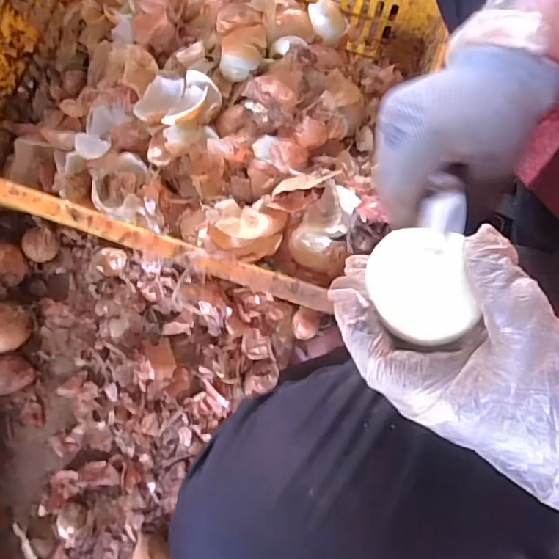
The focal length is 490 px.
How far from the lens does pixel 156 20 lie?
1.714ft

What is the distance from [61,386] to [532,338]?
0.609 m

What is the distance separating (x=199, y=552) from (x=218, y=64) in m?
0.417

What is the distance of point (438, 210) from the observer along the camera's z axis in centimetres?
25.8

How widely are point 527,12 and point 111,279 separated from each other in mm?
574

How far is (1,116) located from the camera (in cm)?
58.8

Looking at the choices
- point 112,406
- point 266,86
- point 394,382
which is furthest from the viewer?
point 112,406

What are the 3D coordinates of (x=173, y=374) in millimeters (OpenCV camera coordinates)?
(-133, 112, 637)

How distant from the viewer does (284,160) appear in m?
0.422

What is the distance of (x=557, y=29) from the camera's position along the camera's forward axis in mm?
251

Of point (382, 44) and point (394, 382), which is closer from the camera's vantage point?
point (394, 382)

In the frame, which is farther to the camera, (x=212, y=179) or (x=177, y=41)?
(x=177, y=41)

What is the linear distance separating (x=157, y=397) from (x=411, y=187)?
1.558ft

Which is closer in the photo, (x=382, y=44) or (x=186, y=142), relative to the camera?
(x=186, y=142)

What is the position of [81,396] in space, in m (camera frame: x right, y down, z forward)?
(-0.256, 0.144, 0.664)

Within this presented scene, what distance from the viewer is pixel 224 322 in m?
0.625

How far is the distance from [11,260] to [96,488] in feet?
1.007

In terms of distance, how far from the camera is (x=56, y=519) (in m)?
0.649

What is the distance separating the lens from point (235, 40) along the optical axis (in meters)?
0.464

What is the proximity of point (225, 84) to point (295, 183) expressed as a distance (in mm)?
142

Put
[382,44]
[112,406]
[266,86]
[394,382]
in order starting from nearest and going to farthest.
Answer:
[394,382] → [266,86] → [382,44] → [112,406]

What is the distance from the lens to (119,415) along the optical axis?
25.19 inches

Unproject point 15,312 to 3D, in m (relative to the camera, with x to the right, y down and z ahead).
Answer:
(-0.337, 0.036, 0.638)
